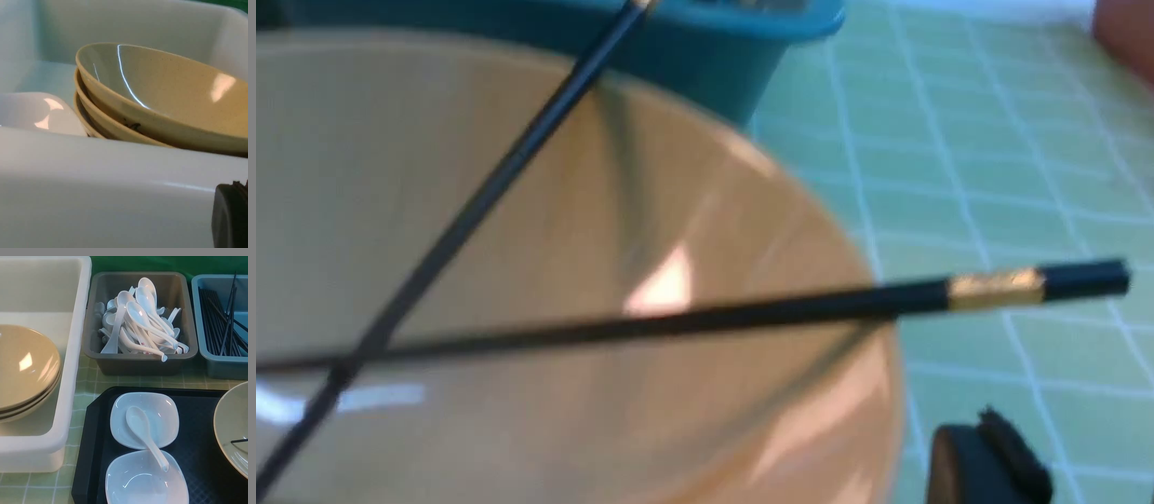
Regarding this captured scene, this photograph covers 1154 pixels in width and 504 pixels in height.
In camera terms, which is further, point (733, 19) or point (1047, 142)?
point (1047, 142)

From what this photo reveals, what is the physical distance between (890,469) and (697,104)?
185 millimetres

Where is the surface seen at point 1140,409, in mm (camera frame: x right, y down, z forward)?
(138, 50, 311)

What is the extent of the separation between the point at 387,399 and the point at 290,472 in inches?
1.23

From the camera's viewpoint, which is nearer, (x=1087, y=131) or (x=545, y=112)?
(x=545, y=112)

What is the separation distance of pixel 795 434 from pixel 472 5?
0.593 feet

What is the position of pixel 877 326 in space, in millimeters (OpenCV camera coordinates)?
(39, 17, 223)

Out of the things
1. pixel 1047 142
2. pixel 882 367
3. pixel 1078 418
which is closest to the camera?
pixel 882 367

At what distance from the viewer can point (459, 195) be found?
0.928ft

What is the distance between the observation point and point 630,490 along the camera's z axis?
0.833 ft

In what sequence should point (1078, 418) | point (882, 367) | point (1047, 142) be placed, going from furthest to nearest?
point (1047, 142), point (1078, 418), point (882, 367)

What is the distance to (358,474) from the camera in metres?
0.27

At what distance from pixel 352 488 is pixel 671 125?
5.18 inches

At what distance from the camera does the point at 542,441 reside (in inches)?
10.65

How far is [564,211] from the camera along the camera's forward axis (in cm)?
28.4

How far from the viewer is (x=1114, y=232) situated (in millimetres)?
389

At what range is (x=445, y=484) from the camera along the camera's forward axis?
265 mm

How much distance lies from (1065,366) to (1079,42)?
0.28 metres

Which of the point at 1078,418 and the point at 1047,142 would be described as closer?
the point at 1078,418

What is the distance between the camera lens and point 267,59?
27.2cm

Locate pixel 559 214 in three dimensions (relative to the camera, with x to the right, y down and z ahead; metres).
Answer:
(-0.042, -0.011, 0.284)

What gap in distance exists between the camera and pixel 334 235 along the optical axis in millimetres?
278

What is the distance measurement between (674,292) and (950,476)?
0.18 meters
